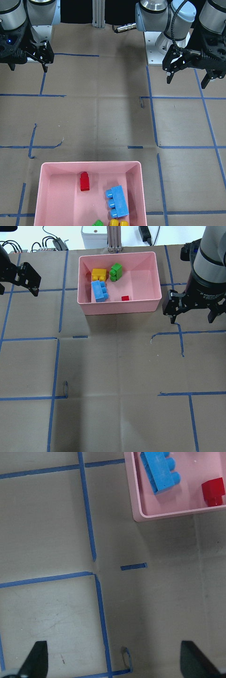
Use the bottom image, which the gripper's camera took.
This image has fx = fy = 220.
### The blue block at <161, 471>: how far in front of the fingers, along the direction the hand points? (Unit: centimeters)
Around 32.6 centimetres.

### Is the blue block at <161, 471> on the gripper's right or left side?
Right.

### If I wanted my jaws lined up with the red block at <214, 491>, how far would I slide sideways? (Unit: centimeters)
Right by 23.1 centimetres.

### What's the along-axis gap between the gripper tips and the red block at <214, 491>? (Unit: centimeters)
Around 32.8 centimetres.

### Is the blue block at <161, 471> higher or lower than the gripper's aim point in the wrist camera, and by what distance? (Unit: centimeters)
Up by 22.1 centimetres.

